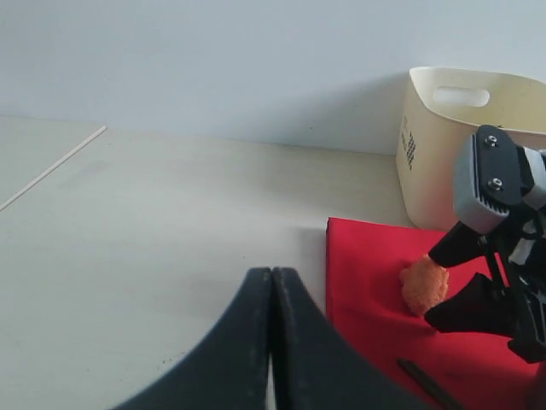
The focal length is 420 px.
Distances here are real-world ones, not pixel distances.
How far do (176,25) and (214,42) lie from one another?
0.062 meters

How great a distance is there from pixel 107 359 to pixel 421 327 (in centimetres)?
25.7

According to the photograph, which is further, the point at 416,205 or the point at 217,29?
the point at 217,29

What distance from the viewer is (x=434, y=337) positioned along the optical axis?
0.350 metres

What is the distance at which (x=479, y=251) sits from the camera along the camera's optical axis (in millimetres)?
300

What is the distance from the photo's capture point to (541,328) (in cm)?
22.7

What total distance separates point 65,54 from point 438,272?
644mm

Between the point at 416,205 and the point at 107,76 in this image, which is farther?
the point at 107,76

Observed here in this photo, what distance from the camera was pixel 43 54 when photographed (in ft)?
2.268

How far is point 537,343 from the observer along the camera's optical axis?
0.714ft

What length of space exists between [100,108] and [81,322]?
0.456 metres

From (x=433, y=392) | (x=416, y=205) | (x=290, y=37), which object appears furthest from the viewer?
(x=290, y=37)

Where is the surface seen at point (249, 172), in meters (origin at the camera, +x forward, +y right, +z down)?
(0.612, -0.032, -0.020)

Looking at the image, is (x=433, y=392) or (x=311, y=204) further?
(x=311, y=204)

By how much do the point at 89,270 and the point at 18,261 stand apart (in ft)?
0.240

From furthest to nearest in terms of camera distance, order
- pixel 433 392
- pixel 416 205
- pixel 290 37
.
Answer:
pixel 290 37 → pixel 416 205 → pixel 433 392

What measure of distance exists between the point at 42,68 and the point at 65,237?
0.384m

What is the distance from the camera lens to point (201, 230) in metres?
0.480

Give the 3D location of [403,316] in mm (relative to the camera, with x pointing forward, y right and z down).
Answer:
(369, 116, 114)

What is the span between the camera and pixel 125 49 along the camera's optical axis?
2.181 feet

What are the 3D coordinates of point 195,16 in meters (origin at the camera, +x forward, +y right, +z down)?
(0.622, -0.111, -0.249)

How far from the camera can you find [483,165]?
0.255 m

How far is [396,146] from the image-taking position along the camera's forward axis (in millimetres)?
671
